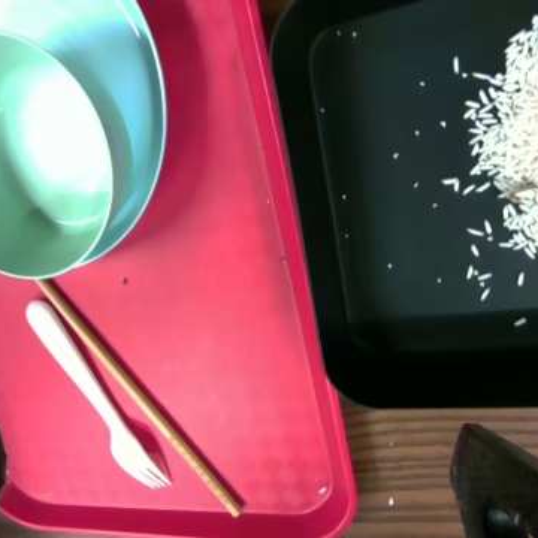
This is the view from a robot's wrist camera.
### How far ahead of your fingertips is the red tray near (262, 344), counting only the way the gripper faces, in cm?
17 cm.

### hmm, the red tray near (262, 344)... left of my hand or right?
Right.

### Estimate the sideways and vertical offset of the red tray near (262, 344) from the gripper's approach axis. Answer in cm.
Right by 2 cm, then down by 9 cm.

